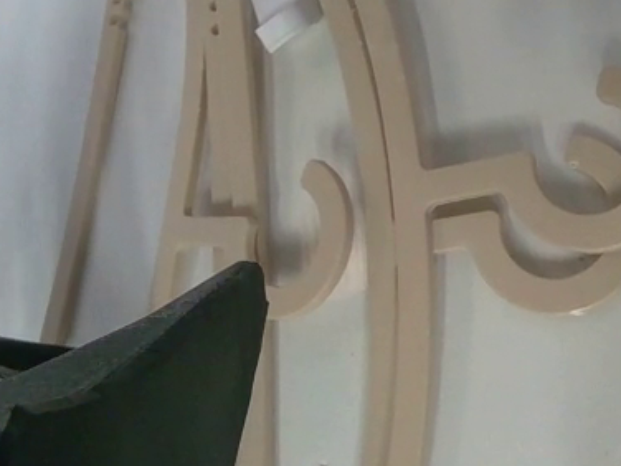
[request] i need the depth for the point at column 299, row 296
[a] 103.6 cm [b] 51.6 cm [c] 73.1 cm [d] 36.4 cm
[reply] [d]
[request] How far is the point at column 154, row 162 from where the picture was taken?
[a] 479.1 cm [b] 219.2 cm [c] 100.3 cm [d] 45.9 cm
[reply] [d]
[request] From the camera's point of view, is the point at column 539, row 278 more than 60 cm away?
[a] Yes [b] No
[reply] [b]
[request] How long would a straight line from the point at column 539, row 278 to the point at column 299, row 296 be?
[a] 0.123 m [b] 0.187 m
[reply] [a]
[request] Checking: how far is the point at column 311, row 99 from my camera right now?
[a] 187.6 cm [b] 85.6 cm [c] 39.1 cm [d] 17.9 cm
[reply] [c]
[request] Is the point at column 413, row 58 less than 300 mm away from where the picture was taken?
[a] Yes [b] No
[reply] [b]
